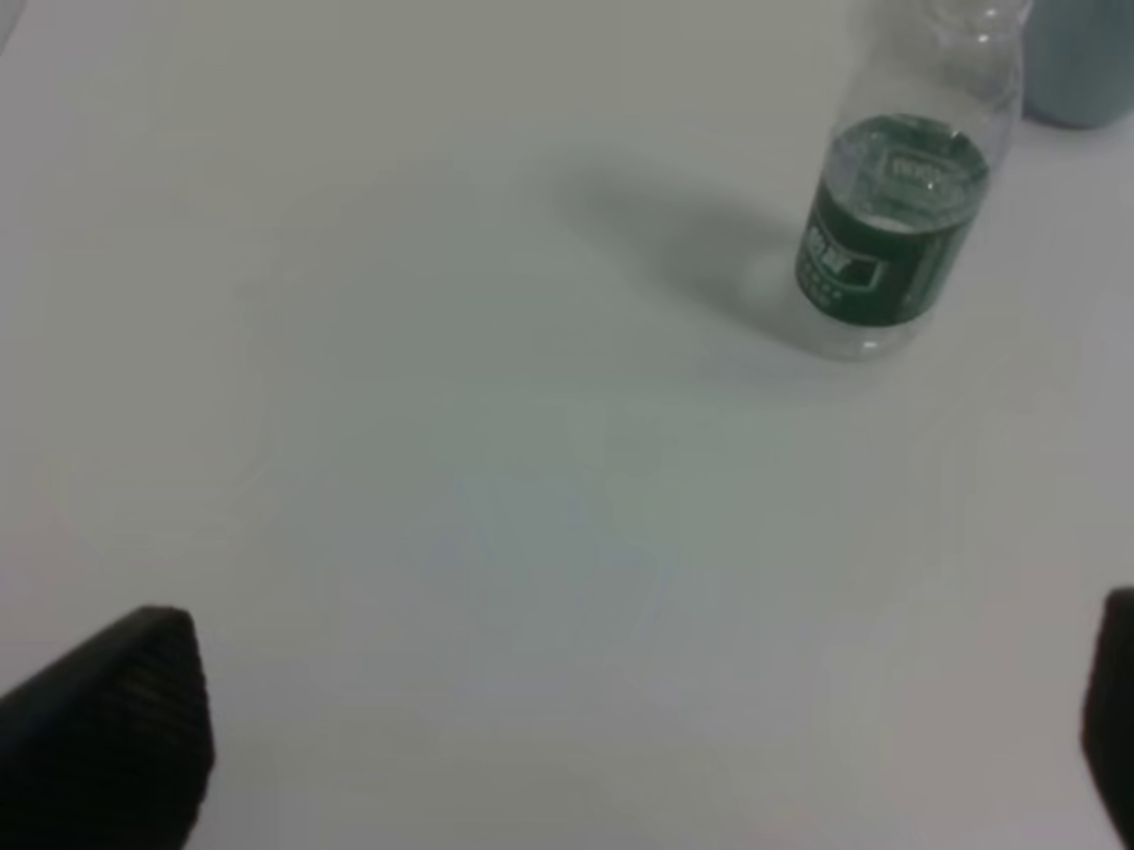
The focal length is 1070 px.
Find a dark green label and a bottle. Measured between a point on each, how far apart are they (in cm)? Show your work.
Dark green label: at (904, 186), depth ~ 34.3 cm
Bottle: at (934, 101), depth ~ 32.7 cm
Difference across the image ~ 2.3 cm
Depth difference = 34.3 - 32.7 = 1.6 cm
Straight-line distance = sqrt(difference across the image**2 + depth difference**2) = sqrt(2.3**2 + 1.6**2) = 2.8 cm
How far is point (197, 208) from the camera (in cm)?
46.1
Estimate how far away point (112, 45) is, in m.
0.529
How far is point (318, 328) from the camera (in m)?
0.423
